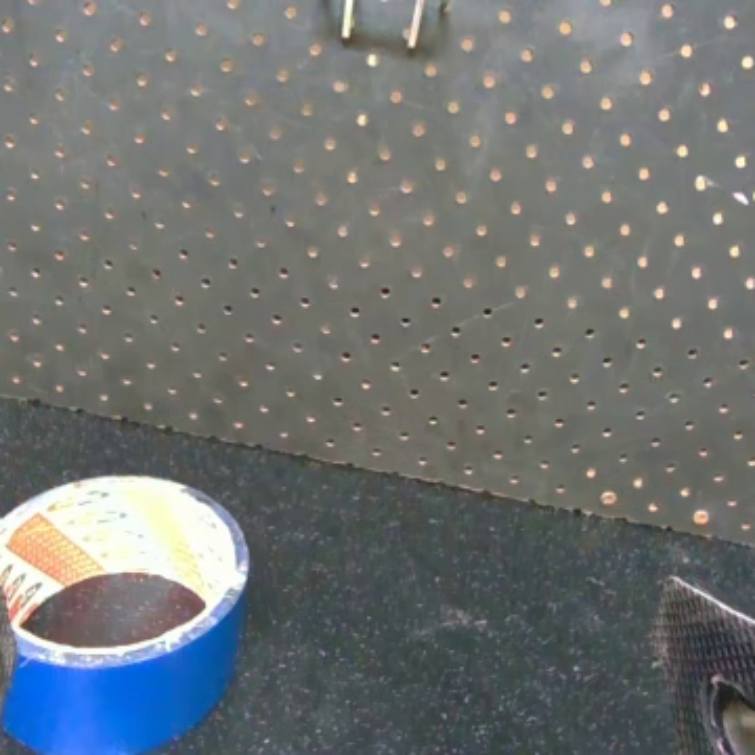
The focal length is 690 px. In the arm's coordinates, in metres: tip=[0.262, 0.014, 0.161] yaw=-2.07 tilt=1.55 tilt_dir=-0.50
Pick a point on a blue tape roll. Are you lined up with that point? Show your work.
Blue tape roll: at (114, 598)
Where the gripper would land if it went straight down: below the image
Offset right in the image ≈ -0.069 m
Offset up in the image ≈ 0.131 m
Image right, in the arm's axes = (cos(yaw), sin(yaw)) = (cos(-2.07), sin(-2.07)) = (-0.479, -0.878)
Image up, in the arm's axes = (-sin(yaw), cos(yaw)) = (0.878, -0.479)
Move = offset right × image right + offset up × image up = -0.069 × (-0.479, -0.878) + 0.131 × (0.878, -0.479) = (0.148, -0.002) m
New position = tip + move = (0.262, 0.014) + (0.148, -0.002) = (0.410, 0.012) m
Length of the move = √(0.148² + (-0.002)²) = 0.148 m
Lined up (within 0.02 m)? 0.148 ≥ 0.02, so no
